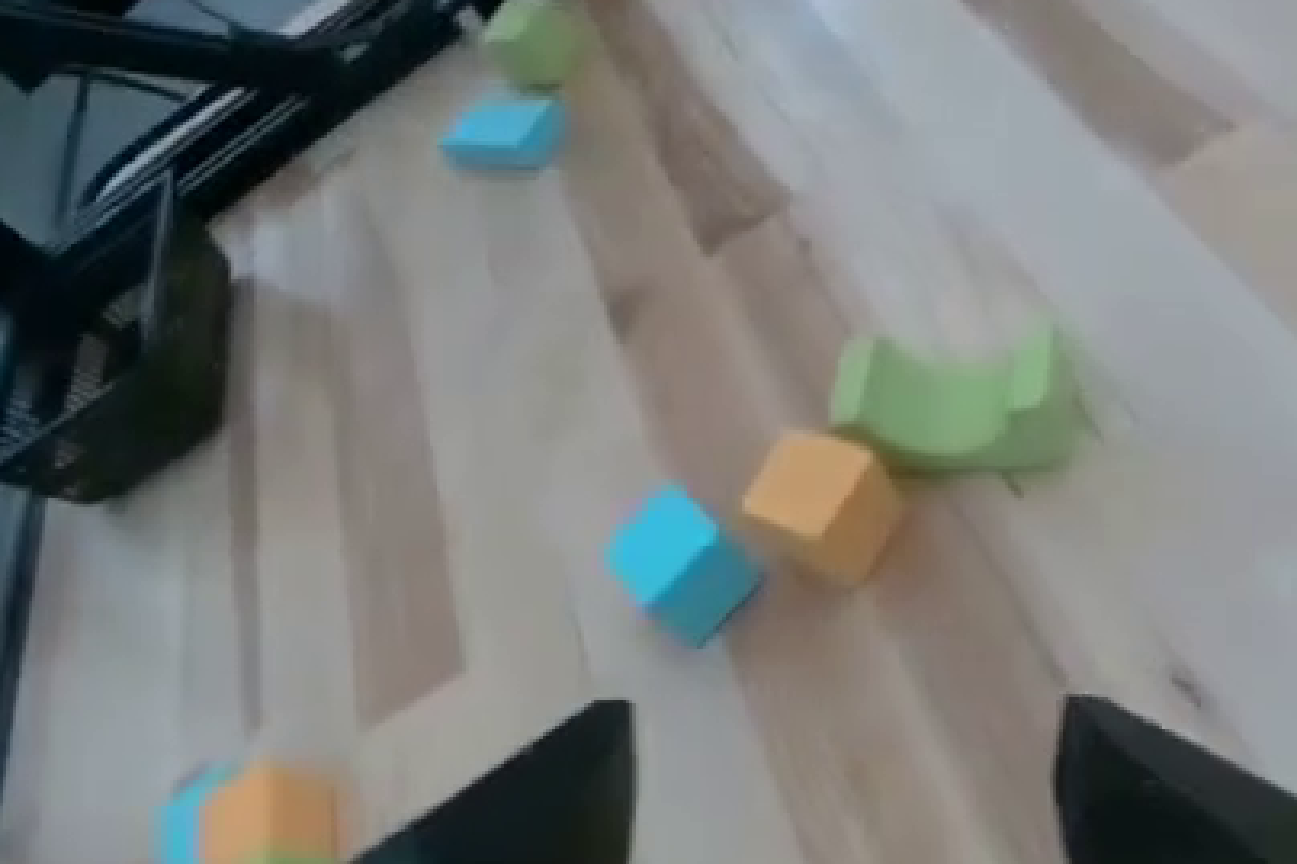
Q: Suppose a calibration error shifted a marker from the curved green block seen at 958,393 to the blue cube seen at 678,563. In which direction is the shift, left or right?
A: left
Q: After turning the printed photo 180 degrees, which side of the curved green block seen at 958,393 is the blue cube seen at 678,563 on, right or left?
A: right
